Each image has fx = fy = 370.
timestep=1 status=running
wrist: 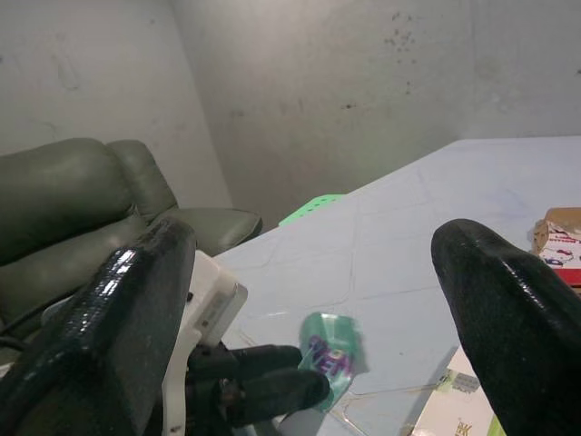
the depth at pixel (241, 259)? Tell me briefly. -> Roughly 20.7 inches.
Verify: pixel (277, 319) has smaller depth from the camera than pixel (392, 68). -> yes
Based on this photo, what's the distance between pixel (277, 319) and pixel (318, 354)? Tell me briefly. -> Roughly 3.2 inches in a straight line.
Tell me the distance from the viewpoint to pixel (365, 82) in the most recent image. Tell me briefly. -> Somewhere near 40.5 inches.
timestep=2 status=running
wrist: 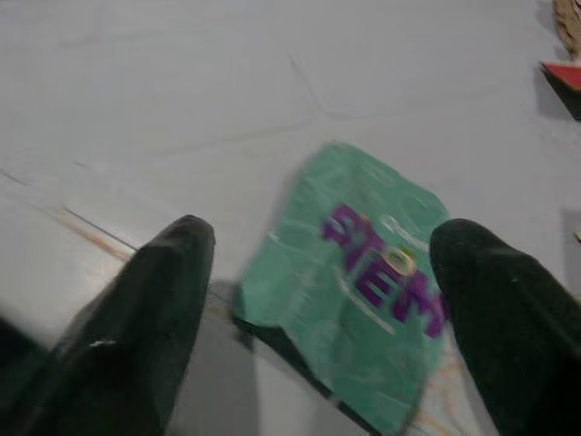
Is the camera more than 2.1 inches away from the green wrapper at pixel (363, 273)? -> yes
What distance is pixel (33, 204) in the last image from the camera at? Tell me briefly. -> I'd say 5.2 inches.
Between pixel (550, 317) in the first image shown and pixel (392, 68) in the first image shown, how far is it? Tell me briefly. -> They're about 39.6 inches apart.
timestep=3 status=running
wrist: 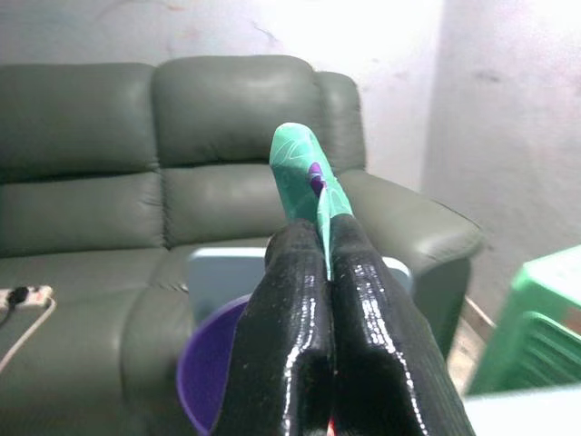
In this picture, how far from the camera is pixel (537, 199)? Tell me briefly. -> 39.0 inches or so.
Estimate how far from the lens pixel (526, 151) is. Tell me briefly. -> I'd estimate 40.1 inches.
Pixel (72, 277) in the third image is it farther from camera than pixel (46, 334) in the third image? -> yes
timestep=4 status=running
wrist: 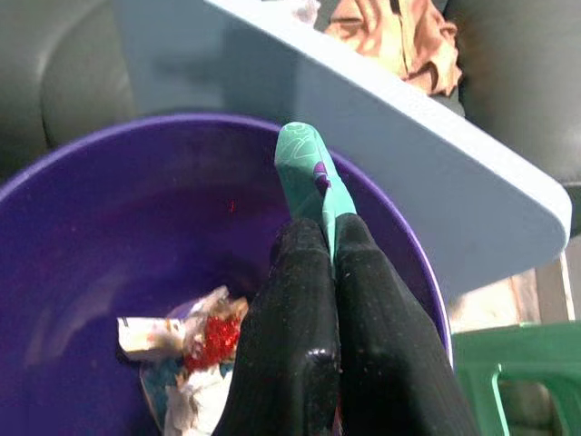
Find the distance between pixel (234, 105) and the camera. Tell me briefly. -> Close to 11.3 inches.
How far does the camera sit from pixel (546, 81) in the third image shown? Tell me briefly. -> Somewhere near 37.3 inches.
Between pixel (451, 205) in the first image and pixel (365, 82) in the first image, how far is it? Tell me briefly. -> My estimate is 24.1 inches.
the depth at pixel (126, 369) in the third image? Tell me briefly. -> About 29.3 inches from the camera.
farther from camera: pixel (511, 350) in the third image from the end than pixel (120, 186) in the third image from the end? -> no
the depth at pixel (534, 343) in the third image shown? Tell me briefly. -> It's 24.3 inches away.
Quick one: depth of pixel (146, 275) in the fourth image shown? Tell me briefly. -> Somewhere near 14.8 inches.
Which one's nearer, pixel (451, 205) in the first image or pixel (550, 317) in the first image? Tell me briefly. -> Pixel (550, 317) in the first image is closer to the camera.
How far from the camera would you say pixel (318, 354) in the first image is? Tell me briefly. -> 11.6 inches, roughly.
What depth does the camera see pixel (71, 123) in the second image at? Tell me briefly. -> Its depth is about 6.3 inches.
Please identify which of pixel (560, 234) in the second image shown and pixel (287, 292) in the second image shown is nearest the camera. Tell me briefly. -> Pixel (287, 292) in the second image shown.
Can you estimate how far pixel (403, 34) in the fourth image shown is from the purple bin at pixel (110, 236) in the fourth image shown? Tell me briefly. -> Close to 21.1 inches.
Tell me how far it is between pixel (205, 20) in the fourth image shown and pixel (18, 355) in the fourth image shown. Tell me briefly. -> Just about 10.4 inches.
